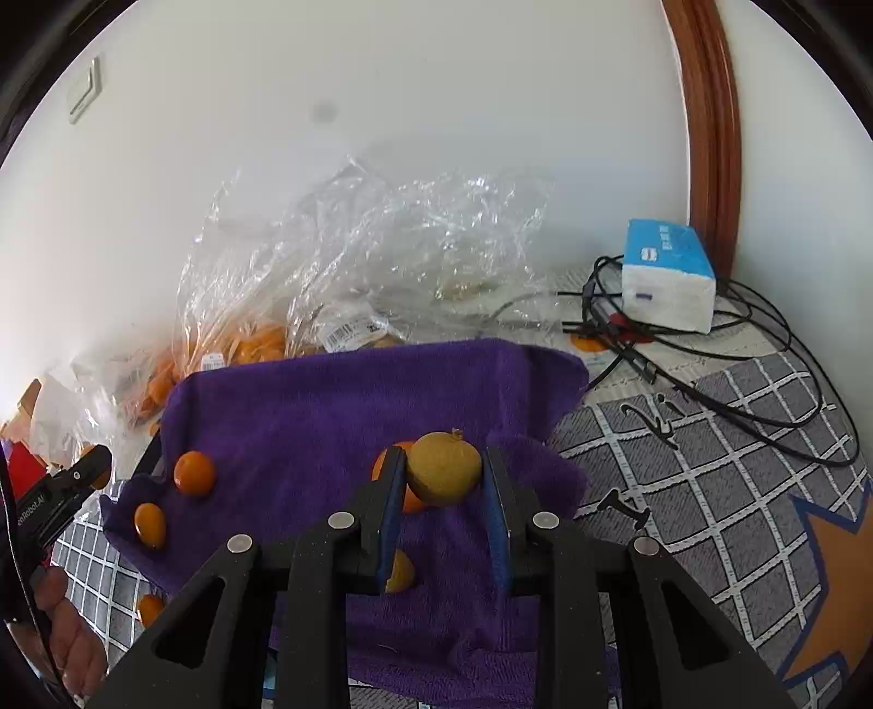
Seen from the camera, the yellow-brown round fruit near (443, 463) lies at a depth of 4.1 inches.
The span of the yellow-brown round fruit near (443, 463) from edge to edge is 1.0 inches.
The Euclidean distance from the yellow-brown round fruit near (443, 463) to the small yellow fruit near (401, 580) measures 3.2 inches.
